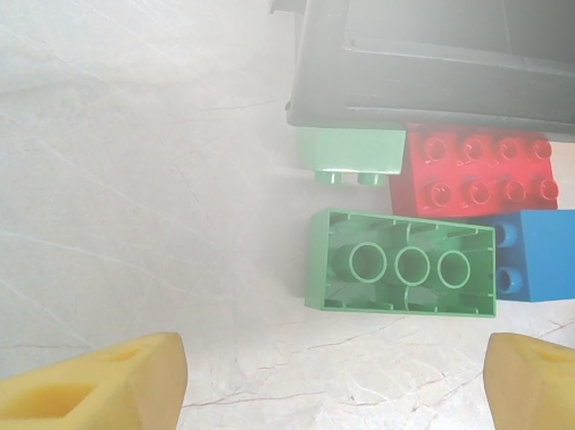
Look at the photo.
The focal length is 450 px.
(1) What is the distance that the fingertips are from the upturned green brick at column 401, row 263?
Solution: roughly 6.8 cm
